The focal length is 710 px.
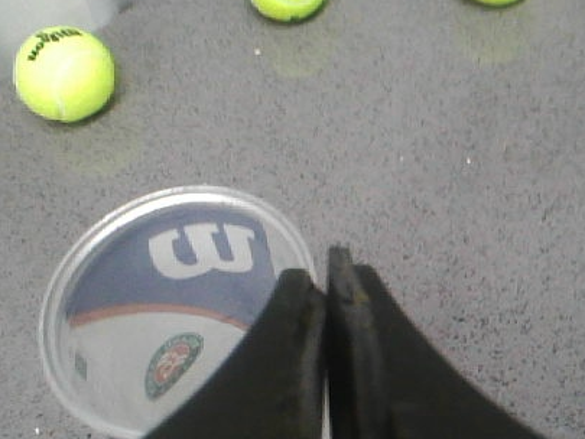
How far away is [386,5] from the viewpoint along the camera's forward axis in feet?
1.882

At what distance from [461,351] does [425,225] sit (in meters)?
0.085

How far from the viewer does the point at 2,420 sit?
419 mm

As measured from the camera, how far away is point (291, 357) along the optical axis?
0.093m

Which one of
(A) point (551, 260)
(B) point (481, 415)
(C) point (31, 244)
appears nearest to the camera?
(B) point (481, 415)

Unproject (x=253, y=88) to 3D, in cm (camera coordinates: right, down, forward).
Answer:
(-3.0, -10.1, 54.1)

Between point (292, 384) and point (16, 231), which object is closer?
point (292, 384)

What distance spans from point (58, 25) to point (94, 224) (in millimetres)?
199

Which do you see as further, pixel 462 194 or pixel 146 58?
pixel 146 58

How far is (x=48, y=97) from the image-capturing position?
50.1 cm

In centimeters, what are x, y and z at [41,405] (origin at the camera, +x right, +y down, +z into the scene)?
(-14.1, 10.3, 42.1)

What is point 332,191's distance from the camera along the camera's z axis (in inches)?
18.60

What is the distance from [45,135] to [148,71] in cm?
9.3

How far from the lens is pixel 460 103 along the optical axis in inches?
19.65

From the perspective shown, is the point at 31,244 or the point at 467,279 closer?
the point at 467,279

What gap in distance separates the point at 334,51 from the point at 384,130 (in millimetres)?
96

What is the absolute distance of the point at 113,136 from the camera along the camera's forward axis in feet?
1.754

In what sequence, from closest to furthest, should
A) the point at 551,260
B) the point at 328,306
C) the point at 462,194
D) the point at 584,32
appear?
the point at 328,306 → the point at 551,260 → the point at 462,194 → the point at 584,32

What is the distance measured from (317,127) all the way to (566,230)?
18.4cm

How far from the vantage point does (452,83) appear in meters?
0.511

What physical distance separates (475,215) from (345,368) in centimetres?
35.8

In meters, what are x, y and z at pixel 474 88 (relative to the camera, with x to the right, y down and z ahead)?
(0.133, -0.095, 0.505)

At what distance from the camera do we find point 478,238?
1.421 feet
